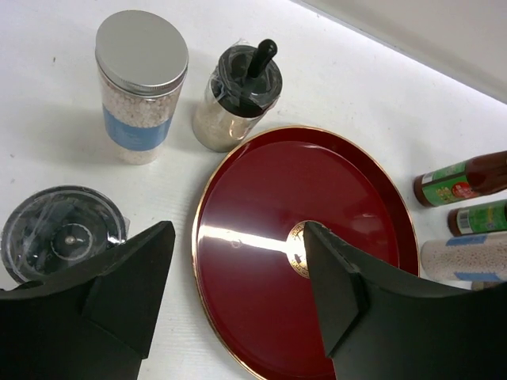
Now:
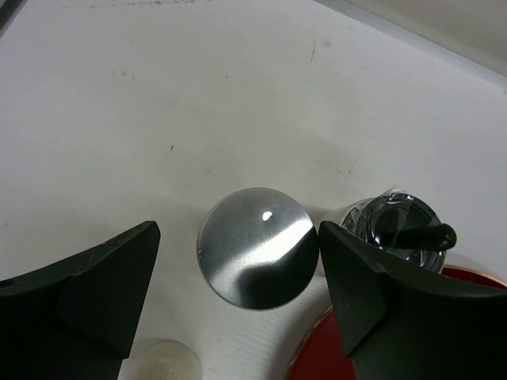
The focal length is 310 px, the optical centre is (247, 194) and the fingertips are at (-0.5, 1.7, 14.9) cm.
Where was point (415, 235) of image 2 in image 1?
[256, 60]
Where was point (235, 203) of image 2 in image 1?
[122, 16]
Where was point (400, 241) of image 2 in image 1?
[249, 72]
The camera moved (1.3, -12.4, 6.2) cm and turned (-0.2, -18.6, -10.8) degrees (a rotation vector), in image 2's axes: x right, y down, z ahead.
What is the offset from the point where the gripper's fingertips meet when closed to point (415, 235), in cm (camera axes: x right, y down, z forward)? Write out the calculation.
Match in image 1: (256, 60)
Lens distortion: small
Without the rotation = (256, 60) rotated by (0.2, 18.6, 10.8) degrees = (389, 62)
Parallax in y = 62 - 235 = -173 px
Pixels from centre = 62 - 194 = -132 px
Depth = (focal length * move down - pixels from centre * move ahead) / parallax = (310 * (-12.4) - (-132) * 6.2) / (-173) = (-3844 - (-818.4)) / (-173) = -3025.6 / (-173) = 17.5 cm
Right of the camera = (x - centre x) * depth / focal length = (415 - 247) * 17.5 / 310 = 9.5 cm
Down from the camera = (y - centre y) * depth / focal length = (235 - 194) * 17.5 / 310 = 2.3 cm
From the fingertips = (right, down, depth) - fingertips = (9.5, 2.3, 17.5) - (-0.5, 1.7, 14.9) = (10.0, 0.6, 2.6) cm
Between the fingers? no
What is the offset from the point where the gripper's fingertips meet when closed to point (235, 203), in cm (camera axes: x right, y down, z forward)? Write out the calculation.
Match in image 1: (122, 16)
Lens distortion: small
Without the rotation = (122, 16) rotated by (0.2, 18.6, 10.8) degrees = (261, 14)
Parallax in y = 14 - 203 = -189 px
Pixels from centre = 14 - 194 = -180 px
Depth = (focal length * move down - pixels from centre * move ahead) / parallax = (310 * (-12.4) - (-180) * 6.2) / (-189) = (-3844 - (-1116)) / (-189) = -2728 / (-189) = 14.4 cm
Right of the camera = (x - centre x) * depth / focal length = (235 - 247) * 14.4 / 310 = -0.6 cm
Down from the camera = (y - centre y) * depth / focal length = (203 - 194) * 14.4 / 310 = 0.4 cm
From the fingertips = (right, down, depth) - fingertips = (-0.6, 0.4, 14.4) - (-0.5, 1.7, 14.9) = (-0.1, -1.3, -0.5) cm
Between the fingers? maybe
